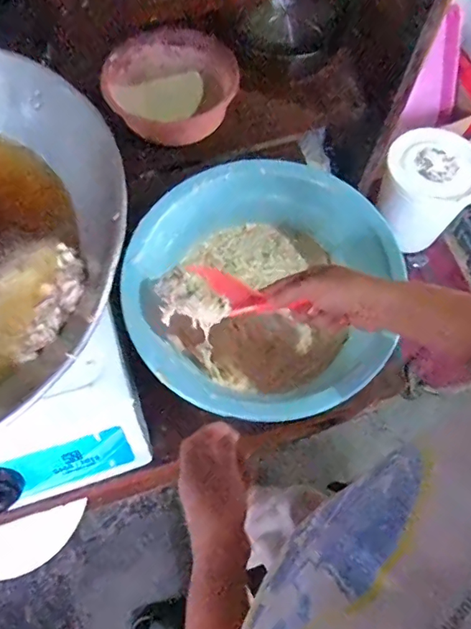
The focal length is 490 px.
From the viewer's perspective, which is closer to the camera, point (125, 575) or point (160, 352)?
point (160, 352)

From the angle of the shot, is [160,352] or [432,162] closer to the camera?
[160,352]

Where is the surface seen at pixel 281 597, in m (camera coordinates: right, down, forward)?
(0.024, 0.147, 0.251)

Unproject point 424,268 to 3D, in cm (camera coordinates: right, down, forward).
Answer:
(53.6, -13.0, 138.6)

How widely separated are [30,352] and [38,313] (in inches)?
1.46

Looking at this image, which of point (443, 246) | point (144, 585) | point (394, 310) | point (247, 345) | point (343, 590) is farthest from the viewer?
point (443, 246)

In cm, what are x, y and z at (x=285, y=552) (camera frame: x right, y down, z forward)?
(3.3, 15.5, 31.6)

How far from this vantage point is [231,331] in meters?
0.557

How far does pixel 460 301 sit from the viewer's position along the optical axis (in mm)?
409

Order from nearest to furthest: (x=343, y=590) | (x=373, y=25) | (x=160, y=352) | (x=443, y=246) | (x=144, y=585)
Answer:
(x=343, y=590) < (x=160, y=352) < (x=373, y=25) < (x=144, y=585) < (x=443, y=246)

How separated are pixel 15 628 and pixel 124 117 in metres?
1.112

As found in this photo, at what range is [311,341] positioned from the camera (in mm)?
544

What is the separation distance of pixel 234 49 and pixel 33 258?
0.702 metres

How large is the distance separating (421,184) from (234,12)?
23.60 inches

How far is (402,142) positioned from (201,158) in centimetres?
54.0

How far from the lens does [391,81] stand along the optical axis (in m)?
1.011

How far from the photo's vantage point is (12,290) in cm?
41.8

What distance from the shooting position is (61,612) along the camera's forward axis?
3.582ft

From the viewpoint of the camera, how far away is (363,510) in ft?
0.842

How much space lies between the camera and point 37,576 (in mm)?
1106

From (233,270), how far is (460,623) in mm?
462

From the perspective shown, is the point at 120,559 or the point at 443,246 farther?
the point at 443,246

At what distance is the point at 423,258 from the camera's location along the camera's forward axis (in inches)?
54.66
